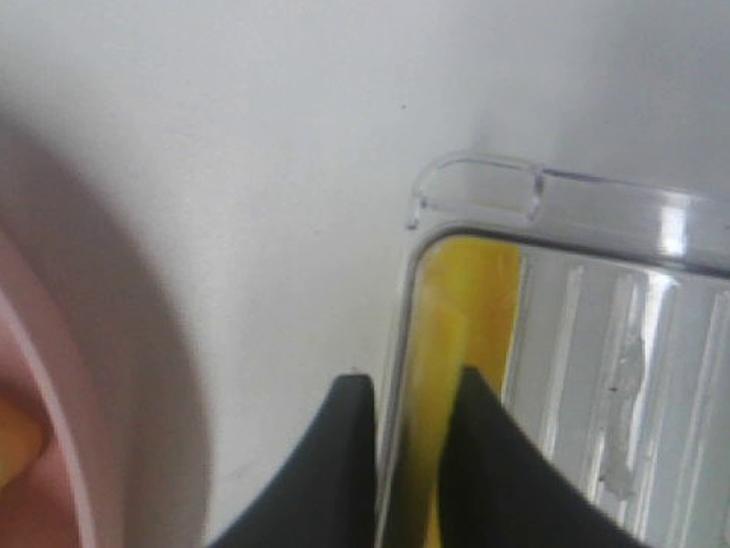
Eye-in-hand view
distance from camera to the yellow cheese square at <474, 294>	6.8in
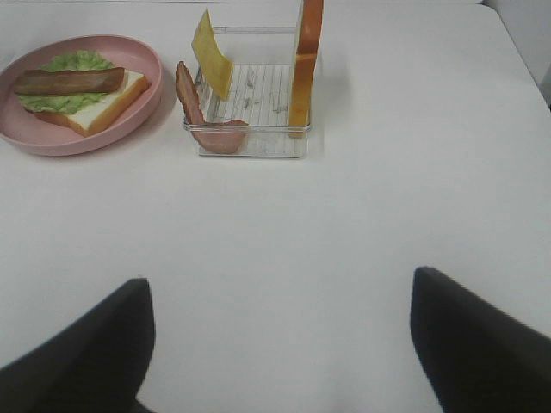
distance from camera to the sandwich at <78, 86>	19.6in
